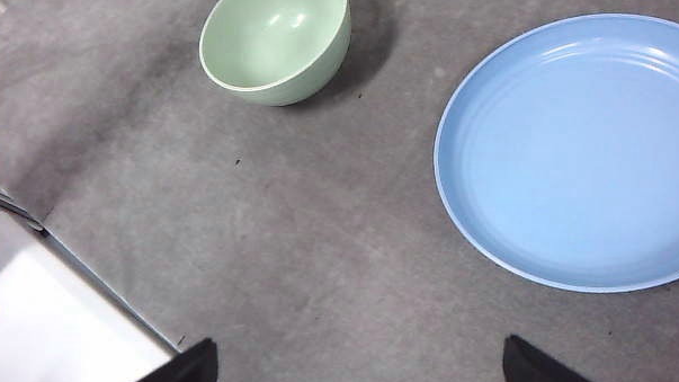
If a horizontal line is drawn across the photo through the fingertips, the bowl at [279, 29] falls above it.
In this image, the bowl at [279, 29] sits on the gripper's left.
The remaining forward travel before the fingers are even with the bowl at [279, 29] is 41 centimeters.
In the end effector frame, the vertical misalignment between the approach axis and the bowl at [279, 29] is 8 centimeters up.
